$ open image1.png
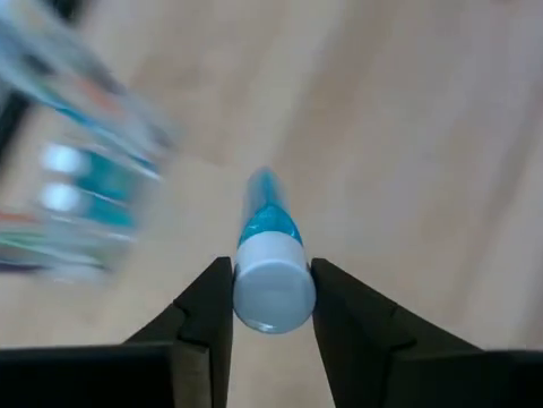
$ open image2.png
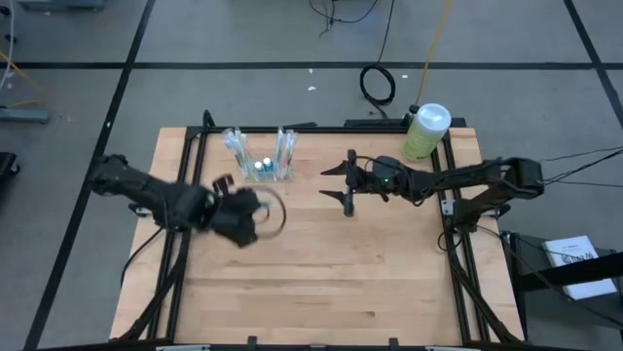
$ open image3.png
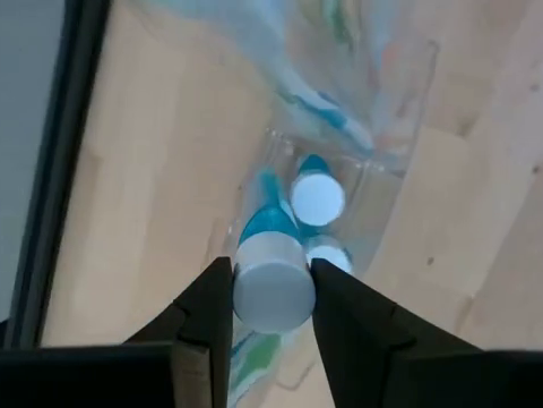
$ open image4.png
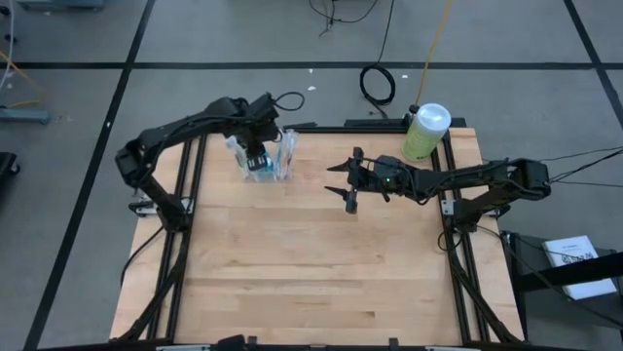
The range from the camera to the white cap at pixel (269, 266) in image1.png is 9.0 centimeters.
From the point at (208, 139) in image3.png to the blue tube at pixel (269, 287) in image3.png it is 17.8 centimeters.
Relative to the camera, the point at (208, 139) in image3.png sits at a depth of 25.2 centimeters.
